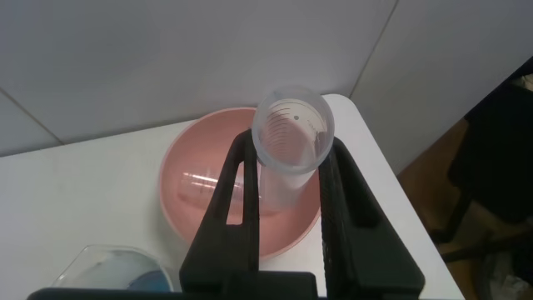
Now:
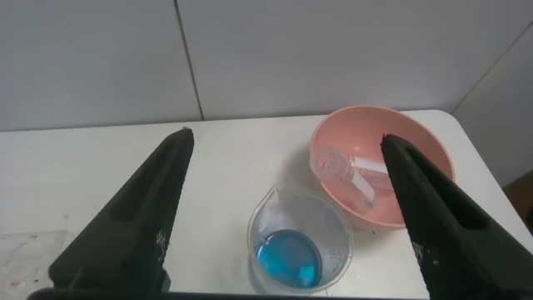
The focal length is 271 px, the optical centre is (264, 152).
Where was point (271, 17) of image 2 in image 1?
[74, 17]
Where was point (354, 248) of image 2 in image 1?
hidden
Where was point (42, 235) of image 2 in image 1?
out of view
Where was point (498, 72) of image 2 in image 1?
[385, 49]
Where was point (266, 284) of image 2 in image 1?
out of view
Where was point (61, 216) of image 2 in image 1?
out of view
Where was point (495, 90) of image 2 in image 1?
[388, 67]
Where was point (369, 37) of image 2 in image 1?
[220, 28]
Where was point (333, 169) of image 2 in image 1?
[201, 191]
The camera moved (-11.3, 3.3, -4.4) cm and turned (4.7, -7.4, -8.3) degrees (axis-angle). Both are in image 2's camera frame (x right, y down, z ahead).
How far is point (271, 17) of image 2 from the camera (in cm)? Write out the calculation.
Match in image 1: (74, 17)
Lens distortion: small
With the camera's turn undone = (74, 17) rotated by (-4.7, 7.4, 8.3) degrees = (145, 31)
Parallax in x = 145 - 271 = -126 px
Pixels from centre = 145 - 264 = -119 px
Depth = (focal length * move right - pixels from centre * move ahead) / parallax = (271 * (-11.3) - (-119) * (-4.4)) / (-126) = (-3062.3 - 523.6) / (-126) = -3585.9 / (-126) = 28.5 cm
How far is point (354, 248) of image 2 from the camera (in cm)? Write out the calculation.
Match in image 1: hidden, so can't triangulate
Estimated depth: about 30.0 cm
